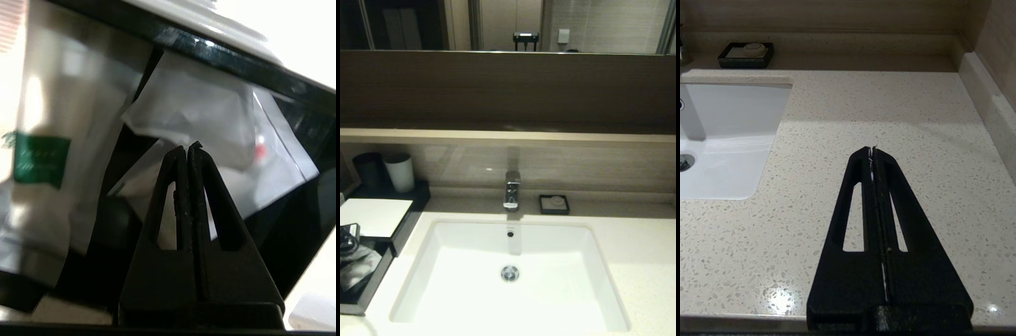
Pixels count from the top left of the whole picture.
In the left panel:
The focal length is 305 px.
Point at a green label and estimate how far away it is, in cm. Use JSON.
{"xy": [41, 160], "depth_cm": 15.0}
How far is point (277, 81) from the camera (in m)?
0.11
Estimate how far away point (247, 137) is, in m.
0.15
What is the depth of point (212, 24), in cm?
9.9
